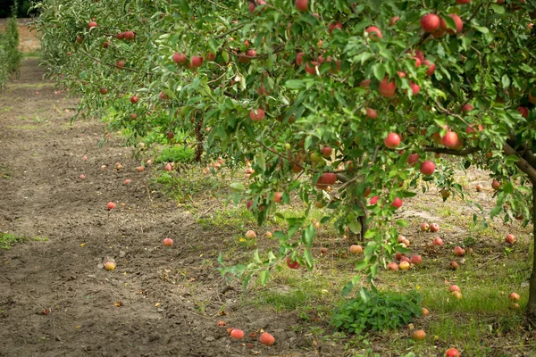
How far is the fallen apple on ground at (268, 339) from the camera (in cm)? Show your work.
Edges: (259, 336), (274, 342)
Actual size ≈ 9.7 cm
Size in pixels = √((274 - 259)² + (342 - 336)²) = 16 px
Focal length ≈ 1280 px
Depth = focal length · actual size / size in pixels = 1280 · 9.7 / 16 = 776.0 cm
